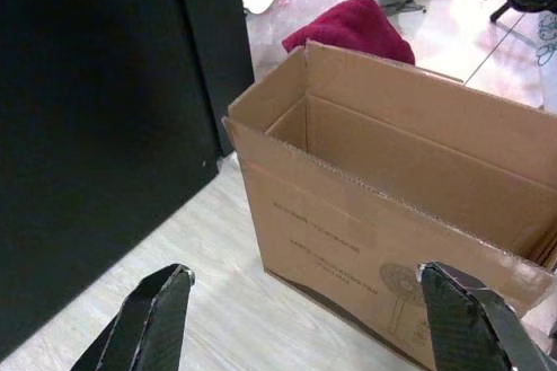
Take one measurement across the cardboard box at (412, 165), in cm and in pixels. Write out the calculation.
True size: about 39.0 cm
Endpoints: (362, 324), (441, 79)
Apparent size = sqrt((441 - 362)^2 + (324 - 79)^2) = 257 px
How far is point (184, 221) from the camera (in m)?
0.973
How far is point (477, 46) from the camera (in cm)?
120.4
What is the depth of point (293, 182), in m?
0.569
